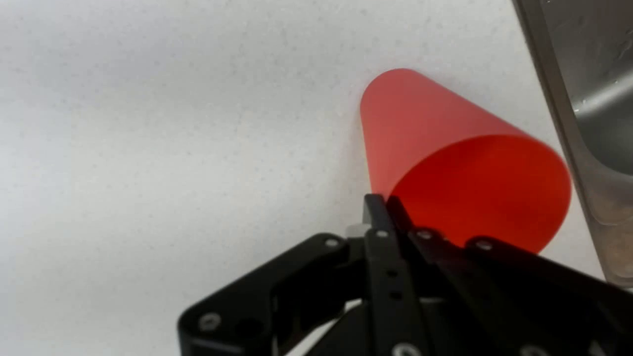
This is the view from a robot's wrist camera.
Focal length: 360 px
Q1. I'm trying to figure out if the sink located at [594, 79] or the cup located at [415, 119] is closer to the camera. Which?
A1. The cup, by the look of it.

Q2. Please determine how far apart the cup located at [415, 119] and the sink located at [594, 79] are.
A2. It's about 25.5 cm.

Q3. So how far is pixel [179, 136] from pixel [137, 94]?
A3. Somewhere around 4.6 cm.

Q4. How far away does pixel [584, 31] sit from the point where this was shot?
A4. Looks like 31.5 cm.

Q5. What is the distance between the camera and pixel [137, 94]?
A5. Roughly 29.4 cm from the viewpoint.

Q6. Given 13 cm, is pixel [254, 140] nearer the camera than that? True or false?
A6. False

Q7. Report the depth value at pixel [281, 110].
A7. 30.1 cm from the camera.

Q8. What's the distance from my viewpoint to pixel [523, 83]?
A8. The depth is 29.2 cm.

